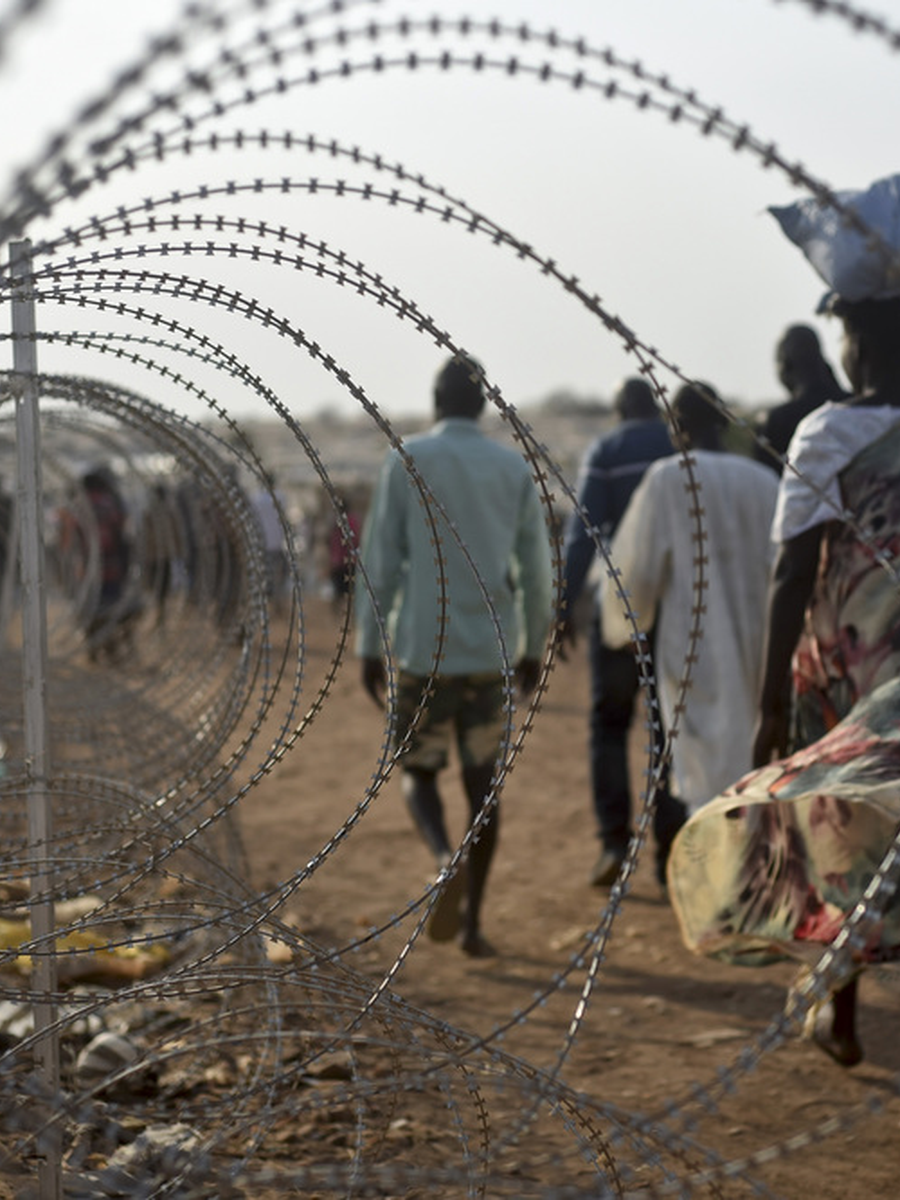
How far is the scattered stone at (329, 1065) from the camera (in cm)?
500.4
